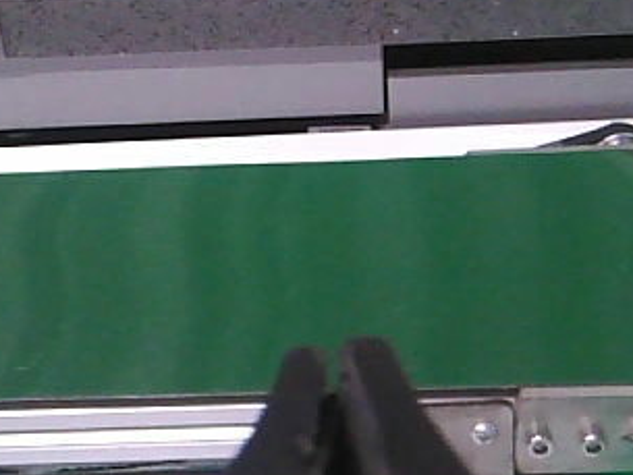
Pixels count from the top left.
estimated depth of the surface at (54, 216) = 406 millimetres
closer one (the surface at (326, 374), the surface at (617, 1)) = The surface at (326, 374)
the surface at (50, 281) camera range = 366 millimetres
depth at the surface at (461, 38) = 582 millimetres
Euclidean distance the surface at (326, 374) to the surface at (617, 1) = 513 millimetres
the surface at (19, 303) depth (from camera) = 354 millimetres
